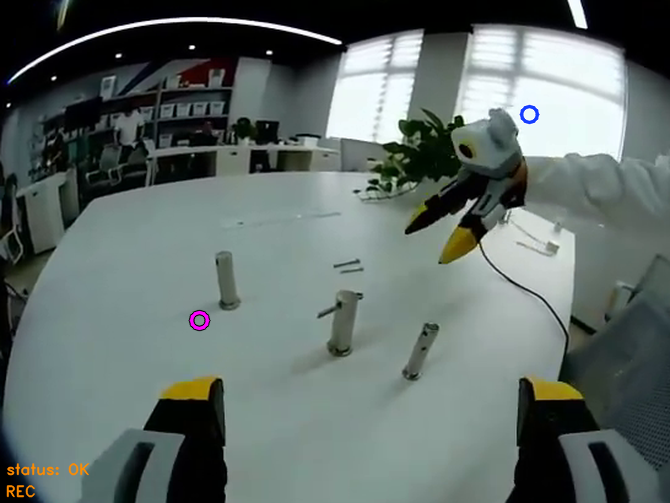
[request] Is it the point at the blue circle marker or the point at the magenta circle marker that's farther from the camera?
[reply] the point at the blue circle marker
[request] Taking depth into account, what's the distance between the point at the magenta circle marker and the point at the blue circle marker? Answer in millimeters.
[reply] roughly 2726 mm
